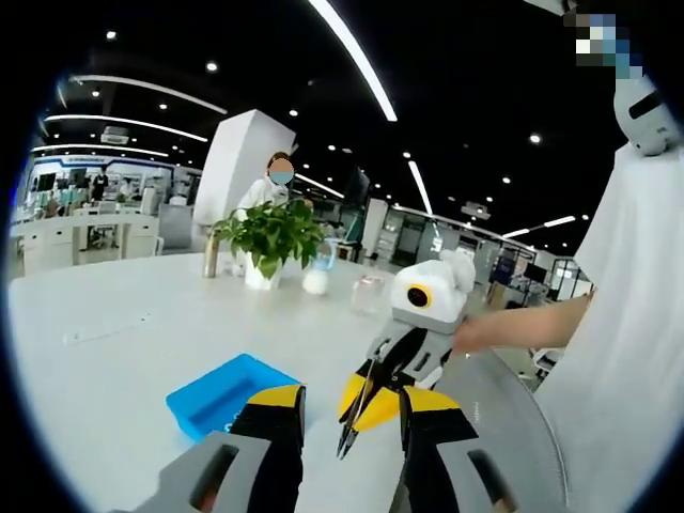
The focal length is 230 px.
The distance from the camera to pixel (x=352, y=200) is 194 centimeters.
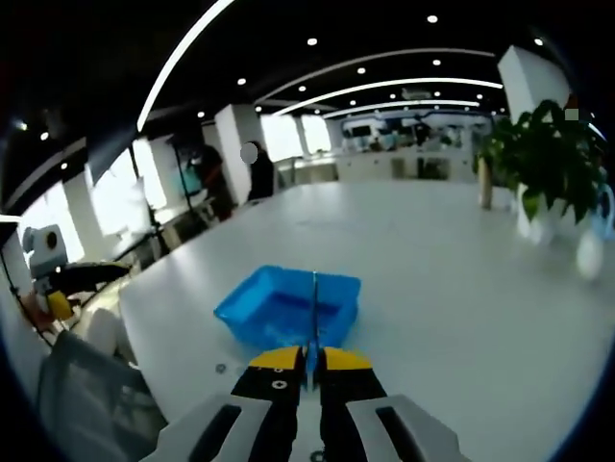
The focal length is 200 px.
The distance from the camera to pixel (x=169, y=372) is 21 centimeters.
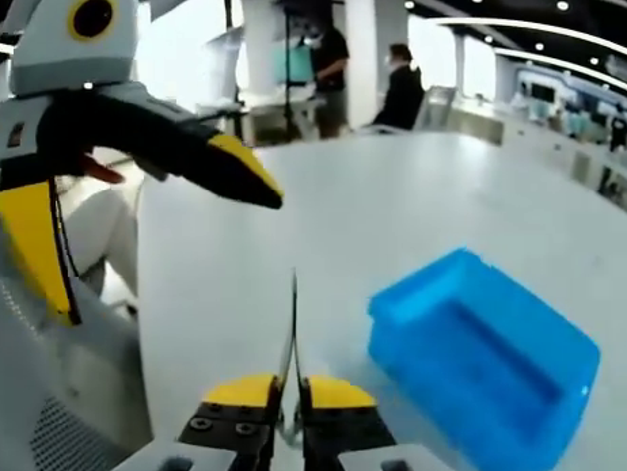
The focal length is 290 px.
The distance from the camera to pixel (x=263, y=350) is 21 centimeters.
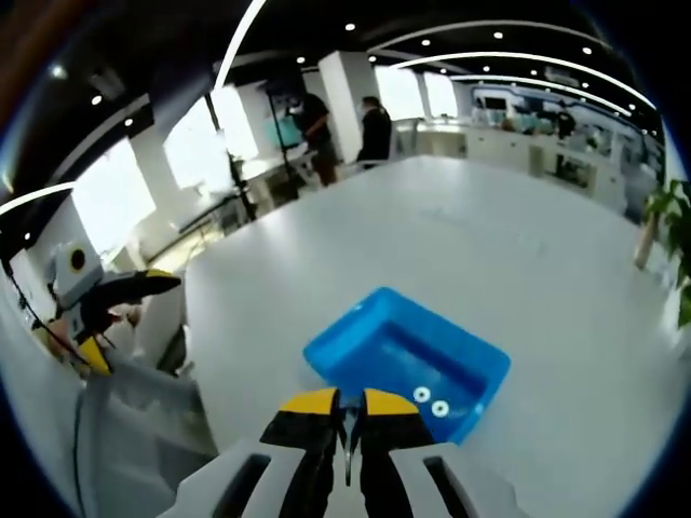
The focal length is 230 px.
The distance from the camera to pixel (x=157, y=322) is 73 centimeters.
